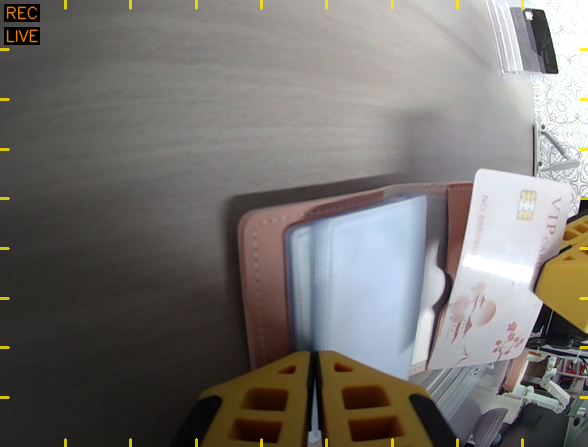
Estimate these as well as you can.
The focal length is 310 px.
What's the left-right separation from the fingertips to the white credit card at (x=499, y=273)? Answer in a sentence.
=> To be in line with the white credit card at (x=499, y=273), the fingertips should slide 7 cm right.
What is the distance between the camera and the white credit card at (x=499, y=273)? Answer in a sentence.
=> Along the camera's viewing axis, the white credit card at (x=499, y=273) is 10 cm out.
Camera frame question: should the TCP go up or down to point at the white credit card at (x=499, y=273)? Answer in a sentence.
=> As shown by the wrist cam, the gripper reaches the white credit card at (x=499, y=273) in aim by moving up.
